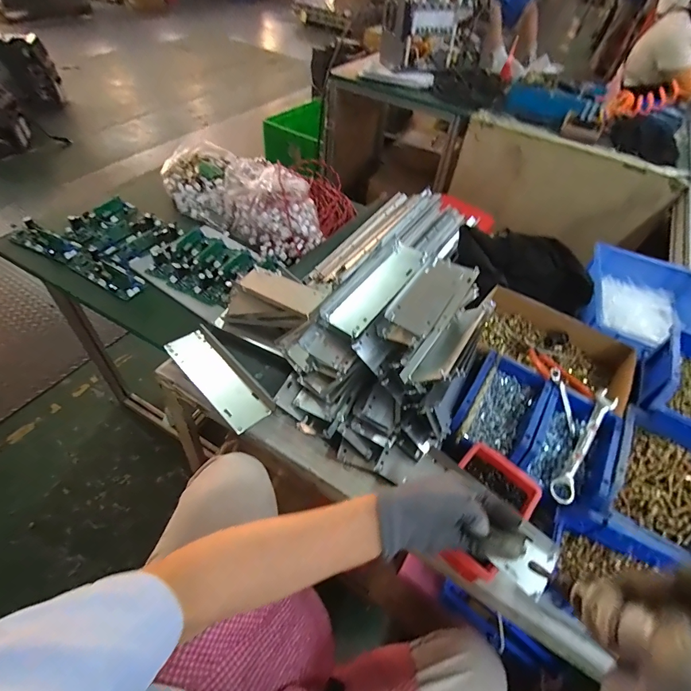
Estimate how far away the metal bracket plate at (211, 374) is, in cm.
57.1
